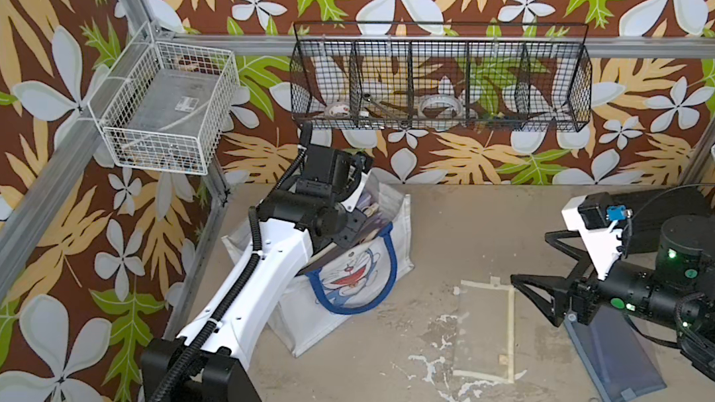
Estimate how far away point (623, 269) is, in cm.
54.6
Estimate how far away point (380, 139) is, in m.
1.155
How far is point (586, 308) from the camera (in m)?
0.547
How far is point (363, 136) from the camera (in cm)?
115.2
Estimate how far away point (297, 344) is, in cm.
94.9
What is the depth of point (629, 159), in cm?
121.3
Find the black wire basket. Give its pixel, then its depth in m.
(356, 75), 0.986 m
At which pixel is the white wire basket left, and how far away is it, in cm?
(169, 100), 88.1 cm
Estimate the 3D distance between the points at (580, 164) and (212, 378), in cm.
102.3
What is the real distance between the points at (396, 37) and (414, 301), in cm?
53.7
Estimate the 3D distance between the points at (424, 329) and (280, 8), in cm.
67.6
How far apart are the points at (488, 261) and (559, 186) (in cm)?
30.8
